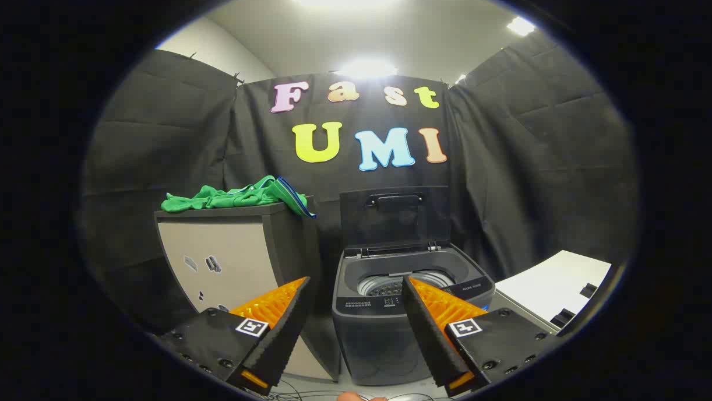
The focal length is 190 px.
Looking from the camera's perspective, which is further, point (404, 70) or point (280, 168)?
point (404, 70)

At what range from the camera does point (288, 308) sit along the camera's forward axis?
9.0 cm

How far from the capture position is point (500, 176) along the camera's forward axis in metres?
0.89

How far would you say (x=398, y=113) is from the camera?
46.60 inches

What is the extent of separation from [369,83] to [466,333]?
1.58 metres

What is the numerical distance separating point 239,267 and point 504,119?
1449 mm

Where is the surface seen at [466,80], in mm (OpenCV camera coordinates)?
(852, -1086, 1001)

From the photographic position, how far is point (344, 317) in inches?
11.91

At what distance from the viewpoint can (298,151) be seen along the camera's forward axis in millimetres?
1123

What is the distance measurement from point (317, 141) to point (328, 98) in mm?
398

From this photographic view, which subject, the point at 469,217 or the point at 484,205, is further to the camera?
the point at 469,217

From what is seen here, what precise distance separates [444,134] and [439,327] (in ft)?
4.64

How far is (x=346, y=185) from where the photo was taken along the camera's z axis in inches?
44.53

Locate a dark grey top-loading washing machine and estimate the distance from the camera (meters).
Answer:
(387,331), 0.286 meters

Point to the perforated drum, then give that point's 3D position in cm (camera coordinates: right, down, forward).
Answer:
(387,285), at (9.6, 30.3, 53.5)

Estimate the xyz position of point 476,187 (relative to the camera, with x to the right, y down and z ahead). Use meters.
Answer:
(0.738, -0.093, 1.006)

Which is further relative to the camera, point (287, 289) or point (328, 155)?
point (328, 155)

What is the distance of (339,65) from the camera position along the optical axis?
1.67m

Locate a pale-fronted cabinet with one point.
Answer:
(217, 260)

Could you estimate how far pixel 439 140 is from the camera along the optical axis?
1.19 m

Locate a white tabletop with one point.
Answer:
(552,287)
